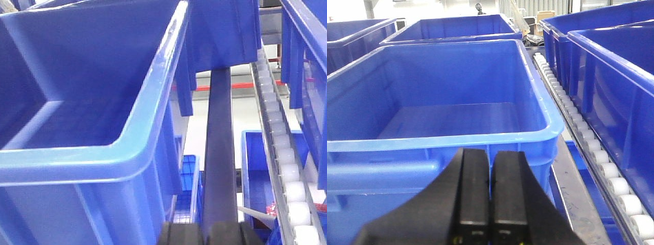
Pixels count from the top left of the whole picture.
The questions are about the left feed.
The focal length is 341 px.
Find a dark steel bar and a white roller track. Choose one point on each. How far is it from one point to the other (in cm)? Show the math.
Dark steel bar: pixel (220, 152), depth ≈ 44.8 cm
White roller track: pixel (292, 199), depth ≈ 40.4 cm
Gap in the image plane ≈ 9.9 cm
Depth gap = 44.8 - 40.4 = 4.4 cm
Straight-line distance = √(gap in the image plane² + depth gap²) = √(9.9² + 4.4²) = 10.8 cm
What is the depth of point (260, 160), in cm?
126.6
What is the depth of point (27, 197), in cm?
22.1
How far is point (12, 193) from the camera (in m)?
0.22
